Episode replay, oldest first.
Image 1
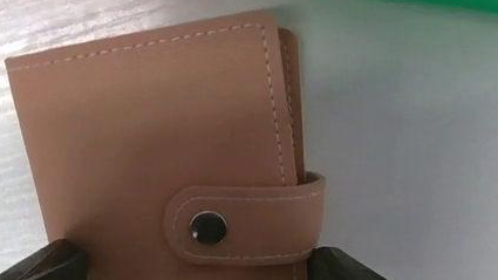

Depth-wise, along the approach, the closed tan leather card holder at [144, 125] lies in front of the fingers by 0.6 inches.
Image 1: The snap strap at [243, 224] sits 5.3 inches from the camera.
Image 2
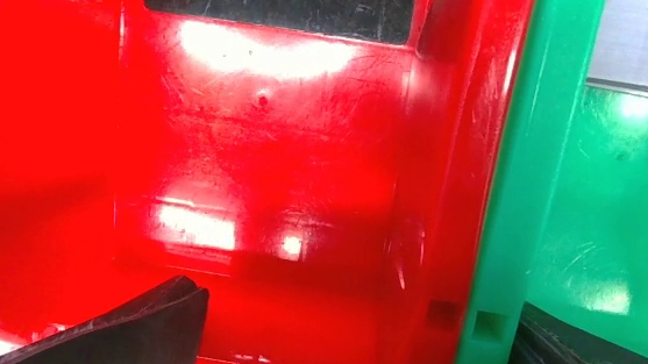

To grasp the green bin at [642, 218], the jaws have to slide right.
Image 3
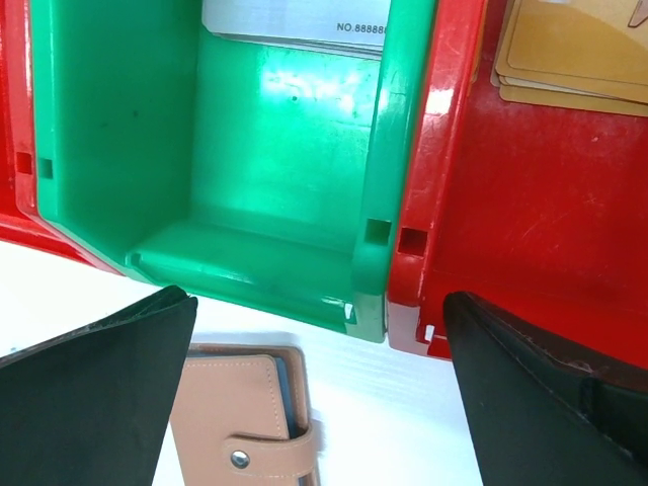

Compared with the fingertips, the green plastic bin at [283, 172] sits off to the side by 0.6 inches to the left.
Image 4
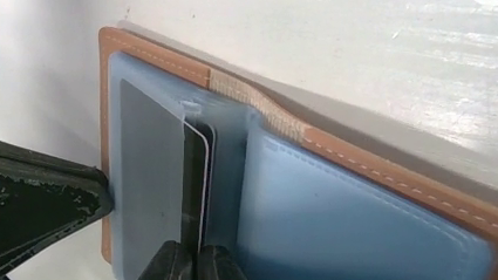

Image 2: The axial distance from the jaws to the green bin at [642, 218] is 1.2 inches.
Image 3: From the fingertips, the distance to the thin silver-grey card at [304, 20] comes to 4.2 inches.
